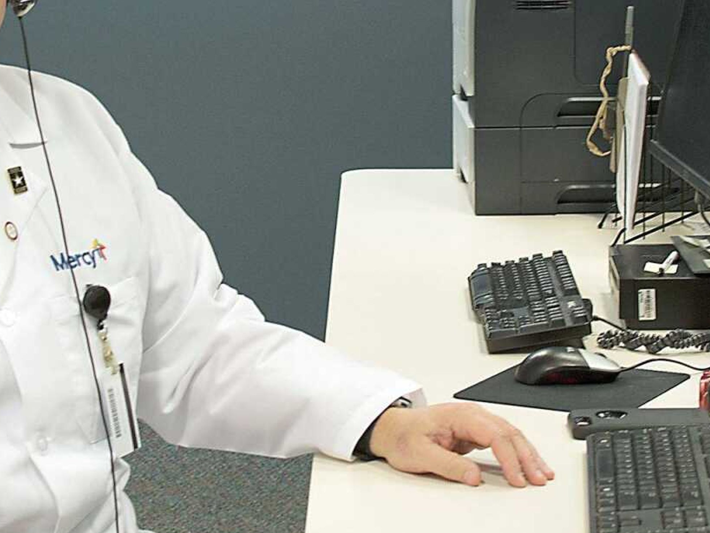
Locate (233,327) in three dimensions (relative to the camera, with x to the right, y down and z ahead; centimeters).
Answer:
(-14, 7, 186)

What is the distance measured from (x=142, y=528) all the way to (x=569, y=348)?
1.29 m

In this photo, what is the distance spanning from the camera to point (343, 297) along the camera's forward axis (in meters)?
2.31

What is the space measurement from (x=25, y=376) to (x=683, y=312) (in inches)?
36.7

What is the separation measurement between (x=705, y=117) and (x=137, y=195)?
2.72 feet

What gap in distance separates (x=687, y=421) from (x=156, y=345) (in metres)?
0.61

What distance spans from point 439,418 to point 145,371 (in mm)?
390

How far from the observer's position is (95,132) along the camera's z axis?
1.85 meters

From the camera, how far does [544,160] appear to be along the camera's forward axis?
9.05 ft

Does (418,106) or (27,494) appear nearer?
(27,494)

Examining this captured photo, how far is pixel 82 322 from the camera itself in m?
1.67

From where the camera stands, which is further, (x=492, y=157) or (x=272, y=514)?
(x=272, y=514)

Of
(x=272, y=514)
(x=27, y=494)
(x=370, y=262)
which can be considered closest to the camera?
(x=27, y=494)

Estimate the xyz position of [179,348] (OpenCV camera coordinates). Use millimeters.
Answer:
(-206, 96, 1851)

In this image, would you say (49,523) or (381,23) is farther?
(381,23)

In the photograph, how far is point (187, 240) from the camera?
1907 mm

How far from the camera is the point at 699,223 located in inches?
102

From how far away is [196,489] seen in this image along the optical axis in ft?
11.4

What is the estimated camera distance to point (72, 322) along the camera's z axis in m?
1.66

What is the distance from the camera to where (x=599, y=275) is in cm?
239

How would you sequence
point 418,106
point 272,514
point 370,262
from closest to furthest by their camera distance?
point 370,262, point 272,514, point 418,106

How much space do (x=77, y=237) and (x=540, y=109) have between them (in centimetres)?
120

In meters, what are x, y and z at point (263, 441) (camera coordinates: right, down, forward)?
(-0.10, 0.20, 1.81)
